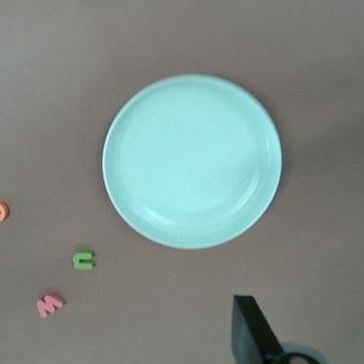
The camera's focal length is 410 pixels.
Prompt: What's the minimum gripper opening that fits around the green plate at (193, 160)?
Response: 19.9 cm.

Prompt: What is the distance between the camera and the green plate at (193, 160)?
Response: 47.4 cm.

